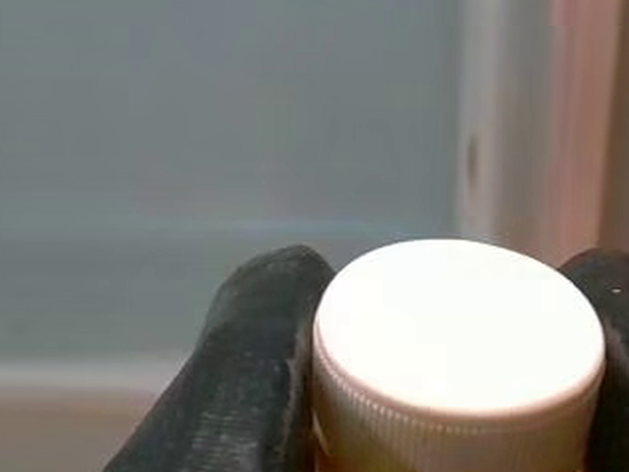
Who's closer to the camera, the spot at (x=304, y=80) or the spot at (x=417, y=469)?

the spot at (x=417, y=469)

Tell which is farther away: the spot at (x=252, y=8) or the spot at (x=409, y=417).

the spot at (x=252, y=8)

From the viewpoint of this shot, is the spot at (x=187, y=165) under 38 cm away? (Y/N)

Y

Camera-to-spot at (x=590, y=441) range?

7.4 cm

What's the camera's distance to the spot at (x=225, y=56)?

20.7 cm

